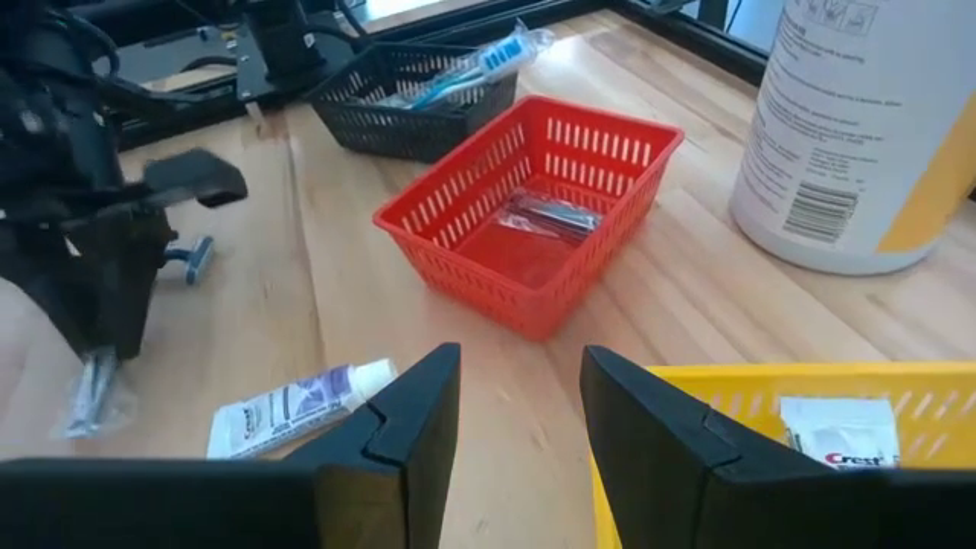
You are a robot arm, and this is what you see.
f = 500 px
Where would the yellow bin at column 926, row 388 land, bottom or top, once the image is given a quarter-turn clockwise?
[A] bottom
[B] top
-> A
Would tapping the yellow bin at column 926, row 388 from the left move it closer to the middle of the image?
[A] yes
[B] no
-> B
